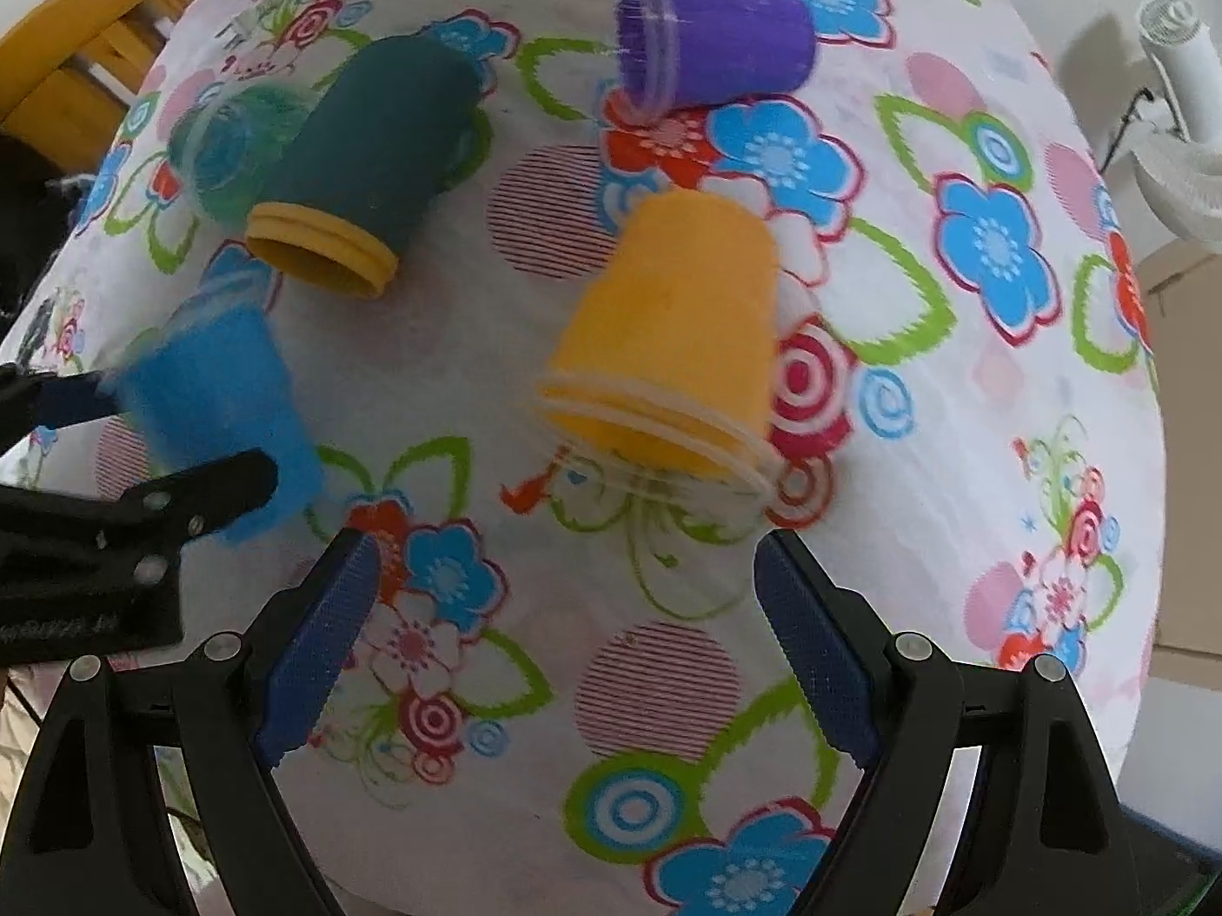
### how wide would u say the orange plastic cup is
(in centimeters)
roughly 5.8 cm

